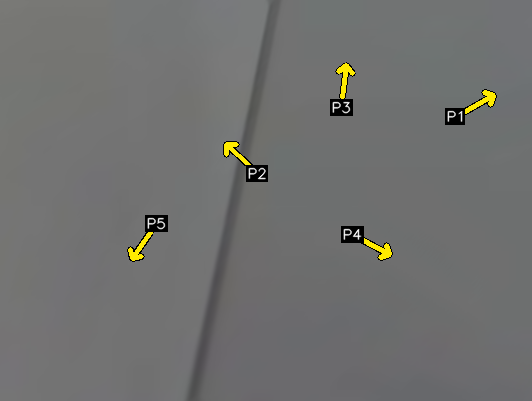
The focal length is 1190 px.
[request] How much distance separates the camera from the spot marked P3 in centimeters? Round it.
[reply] Approximately 78 centimeters
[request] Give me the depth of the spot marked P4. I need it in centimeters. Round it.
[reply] Approximately 77 centimeters
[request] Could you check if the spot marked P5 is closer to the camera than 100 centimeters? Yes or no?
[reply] Yes
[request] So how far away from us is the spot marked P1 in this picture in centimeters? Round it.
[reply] Approximately 76 centimeters
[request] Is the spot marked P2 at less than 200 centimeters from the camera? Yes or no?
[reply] Yes
